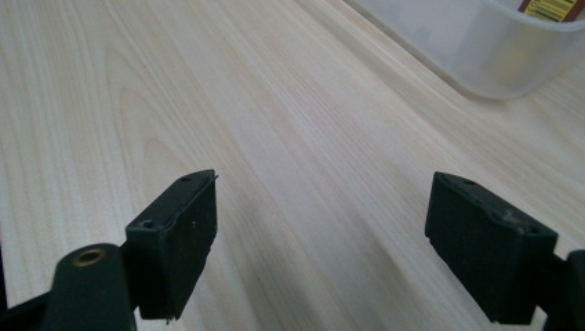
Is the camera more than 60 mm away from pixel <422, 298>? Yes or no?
Yes
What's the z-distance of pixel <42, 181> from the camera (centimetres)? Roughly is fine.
14 cm
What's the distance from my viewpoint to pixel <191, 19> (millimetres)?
204 mm
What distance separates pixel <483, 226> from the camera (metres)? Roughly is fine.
0.07 m
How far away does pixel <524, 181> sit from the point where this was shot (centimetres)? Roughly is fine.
14 cm
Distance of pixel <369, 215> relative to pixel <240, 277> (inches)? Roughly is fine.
2 in
